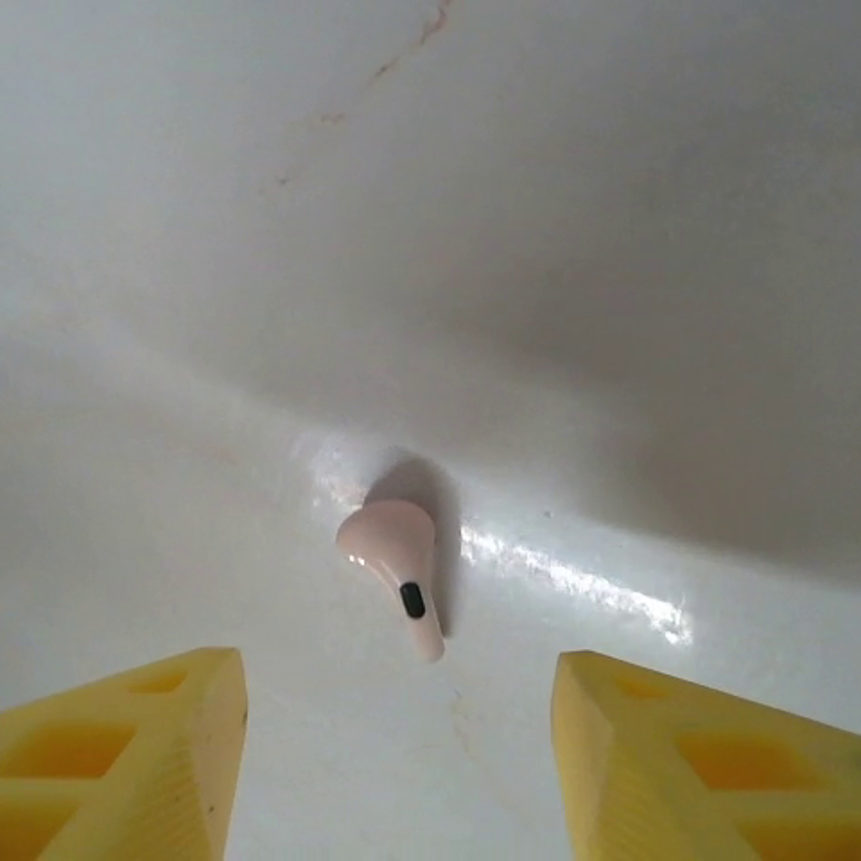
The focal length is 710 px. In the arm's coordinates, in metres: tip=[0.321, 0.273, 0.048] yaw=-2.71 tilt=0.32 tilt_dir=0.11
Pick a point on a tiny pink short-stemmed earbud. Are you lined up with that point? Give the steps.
Tiny pink short-stemmed earbud: pixel (397, 565)
Where the gripper would land: (451, 565)
Error right in the image ≈ -0.009 m
Error up in the image ≈ 0.002 m
Image right, in the arm's axes = (cos(yaw), sin(yaw)) = (cos(-2.71), sin(-2.71)) = (-0.908, -0.418)
Image up, in the arm's axes = (-sin(yaw), cos(yaw)) = (0.418, -0.908)
Move = error right × image right + error up × image up = -0.009 × (-0.908, -0.418) + 0.002 × (0.418, -0.908) = (0.009, 0.002) m
Target = tip + move = (0.321, 0.273) + (0.009, 0.002) = (0.330, 0.275) m
Distance to move = √(0.009² + 0.002²) = 0.009 m
Lined up (within 0.02 m)? 0.009 < 0.02, so yes
